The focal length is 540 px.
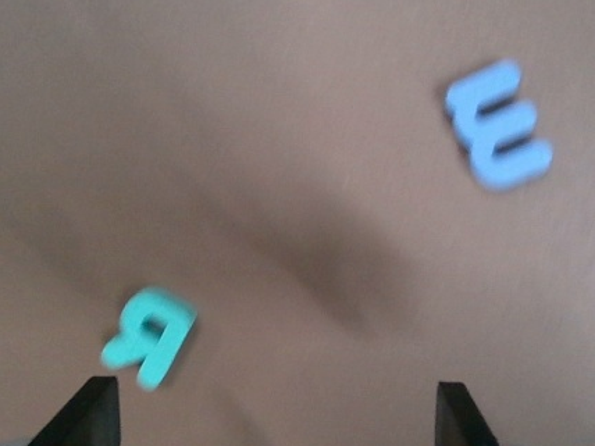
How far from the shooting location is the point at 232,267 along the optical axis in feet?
0.66

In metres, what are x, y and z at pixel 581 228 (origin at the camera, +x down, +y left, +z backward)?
(0.002, -0.096, -0.179)

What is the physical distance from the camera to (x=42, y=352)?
221 mm

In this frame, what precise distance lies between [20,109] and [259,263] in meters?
0.11

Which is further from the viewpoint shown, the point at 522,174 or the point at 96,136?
the point at 96,136

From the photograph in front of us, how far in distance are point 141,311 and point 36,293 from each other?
0.05 m

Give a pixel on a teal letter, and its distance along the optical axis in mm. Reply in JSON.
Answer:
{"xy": [149, 336], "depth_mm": 204}

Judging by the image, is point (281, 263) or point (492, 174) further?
point (281, 263)

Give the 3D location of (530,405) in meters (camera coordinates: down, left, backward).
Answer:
(0.066, -0.085, -0.194)

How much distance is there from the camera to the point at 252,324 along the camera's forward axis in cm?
20.4

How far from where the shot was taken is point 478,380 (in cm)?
19.5

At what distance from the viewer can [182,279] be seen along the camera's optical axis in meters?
0.20

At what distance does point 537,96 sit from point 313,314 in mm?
108

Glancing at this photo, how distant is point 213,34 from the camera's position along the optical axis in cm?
18.4

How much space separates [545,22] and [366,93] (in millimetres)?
61

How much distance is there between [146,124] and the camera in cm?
19.5

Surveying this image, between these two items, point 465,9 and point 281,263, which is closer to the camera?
point 465,9

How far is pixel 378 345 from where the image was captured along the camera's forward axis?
199mm
